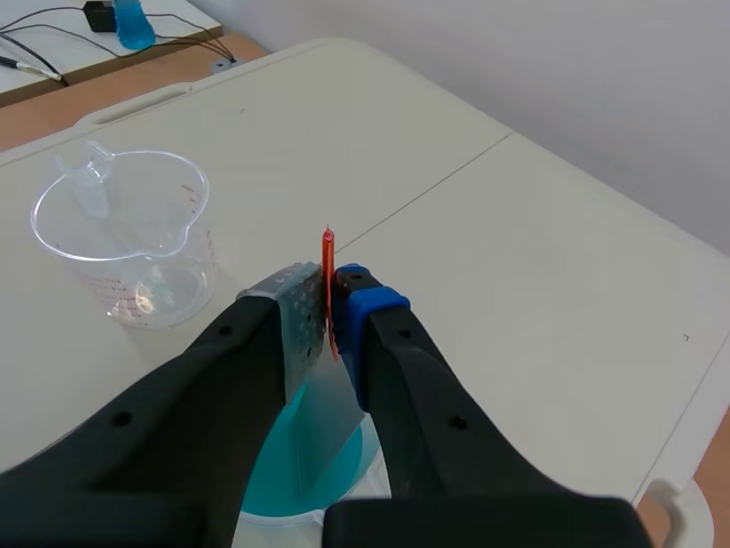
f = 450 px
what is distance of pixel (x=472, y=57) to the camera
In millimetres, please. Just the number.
624
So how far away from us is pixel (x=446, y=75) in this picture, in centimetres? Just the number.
67.1
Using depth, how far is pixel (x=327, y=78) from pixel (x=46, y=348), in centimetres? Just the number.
38.6
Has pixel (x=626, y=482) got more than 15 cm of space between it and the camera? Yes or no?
Yes.
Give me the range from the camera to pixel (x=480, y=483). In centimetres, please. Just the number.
5.5
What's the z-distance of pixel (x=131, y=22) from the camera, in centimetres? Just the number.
86.4
